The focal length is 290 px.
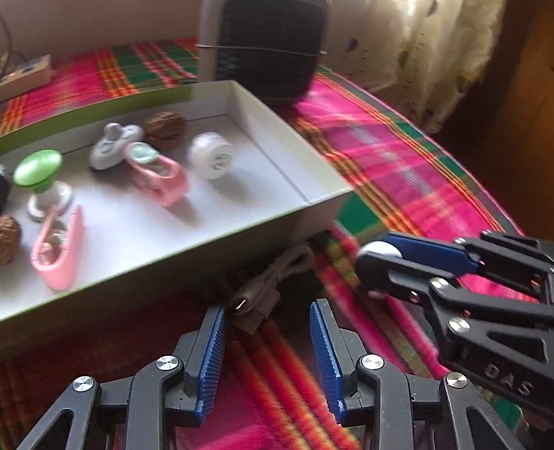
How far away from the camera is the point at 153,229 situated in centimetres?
15.1

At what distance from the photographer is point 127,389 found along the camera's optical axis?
65mm

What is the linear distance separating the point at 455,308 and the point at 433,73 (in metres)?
0.730

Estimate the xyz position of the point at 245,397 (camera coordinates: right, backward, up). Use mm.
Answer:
(-13, -109, -75)

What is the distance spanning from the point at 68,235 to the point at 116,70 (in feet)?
0.949

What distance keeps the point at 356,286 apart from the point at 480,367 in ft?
0.307

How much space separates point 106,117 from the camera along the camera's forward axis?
0.578 ft

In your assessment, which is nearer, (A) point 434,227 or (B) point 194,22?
(A) point 434,227

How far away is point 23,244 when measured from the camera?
11.9 cm

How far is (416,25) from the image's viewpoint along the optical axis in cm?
51.5

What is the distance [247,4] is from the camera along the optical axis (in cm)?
18.6

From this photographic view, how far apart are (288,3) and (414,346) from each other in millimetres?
274

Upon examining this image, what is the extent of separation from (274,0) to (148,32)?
324mm

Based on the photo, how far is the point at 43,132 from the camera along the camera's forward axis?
0.147 metres

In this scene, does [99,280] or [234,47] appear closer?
[99,280]

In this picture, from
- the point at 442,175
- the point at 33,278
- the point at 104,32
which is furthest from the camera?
the point at 104,32

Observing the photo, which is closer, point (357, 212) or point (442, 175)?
point (357, 212)

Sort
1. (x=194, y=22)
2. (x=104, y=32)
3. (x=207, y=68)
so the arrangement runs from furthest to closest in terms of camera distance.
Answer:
(x=194, y=22), (x=104, y=32), (x=207, y=68)

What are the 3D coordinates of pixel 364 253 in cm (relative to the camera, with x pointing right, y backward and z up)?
(4.5, -14.3, -1.4)

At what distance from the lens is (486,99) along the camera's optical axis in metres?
0.657

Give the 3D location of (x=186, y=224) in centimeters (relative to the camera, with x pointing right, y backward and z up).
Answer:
(-5.2, -15.9, 0.0)

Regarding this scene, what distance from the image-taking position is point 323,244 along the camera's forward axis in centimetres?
17.5

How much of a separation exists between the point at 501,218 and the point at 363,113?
0.216m
